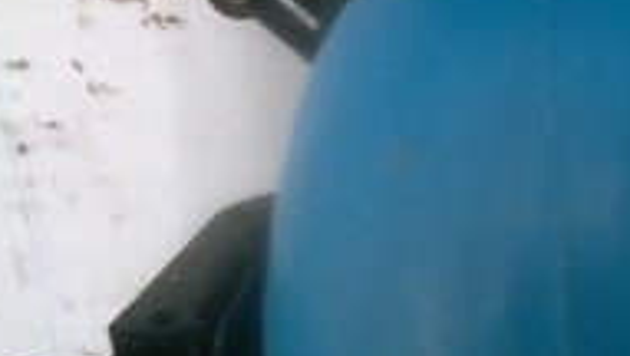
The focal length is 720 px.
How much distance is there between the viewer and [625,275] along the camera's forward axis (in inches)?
2.37

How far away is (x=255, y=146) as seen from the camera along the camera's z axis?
0.27 meters

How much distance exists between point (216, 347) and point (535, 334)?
3.4 centimetres

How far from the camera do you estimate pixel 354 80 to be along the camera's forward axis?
76 millimetres

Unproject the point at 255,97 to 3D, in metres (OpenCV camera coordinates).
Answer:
(-0.019, -0.029, 0.268)

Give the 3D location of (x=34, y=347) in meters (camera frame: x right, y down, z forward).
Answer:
(-0.114, 0.072, 0.325)

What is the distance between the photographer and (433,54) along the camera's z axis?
0.07 m

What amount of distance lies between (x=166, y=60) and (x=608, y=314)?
0.23m

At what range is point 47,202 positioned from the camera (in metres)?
0.30

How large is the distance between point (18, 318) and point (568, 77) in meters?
0.30

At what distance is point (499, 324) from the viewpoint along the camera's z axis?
0.06m

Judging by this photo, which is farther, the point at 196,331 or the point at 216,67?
the point at 216,67

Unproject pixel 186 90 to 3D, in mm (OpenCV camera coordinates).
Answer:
(-44, -31, 274)

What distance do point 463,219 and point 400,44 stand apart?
2.0 cm

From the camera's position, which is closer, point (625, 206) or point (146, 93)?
point (625, 206)

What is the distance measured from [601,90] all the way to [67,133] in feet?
0.84

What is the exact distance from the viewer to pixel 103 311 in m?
0.31

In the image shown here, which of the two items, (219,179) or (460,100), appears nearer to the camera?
(460,100)

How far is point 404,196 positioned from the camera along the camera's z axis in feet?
0.22

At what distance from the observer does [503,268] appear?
0.206 ft

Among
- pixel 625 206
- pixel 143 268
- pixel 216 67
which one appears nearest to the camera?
pixel 625 206

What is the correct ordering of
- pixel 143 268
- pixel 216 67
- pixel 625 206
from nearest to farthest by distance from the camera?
pixel 625 206
pixel 216 67
pixel 143 268

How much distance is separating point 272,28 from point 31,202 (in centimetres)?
20.5
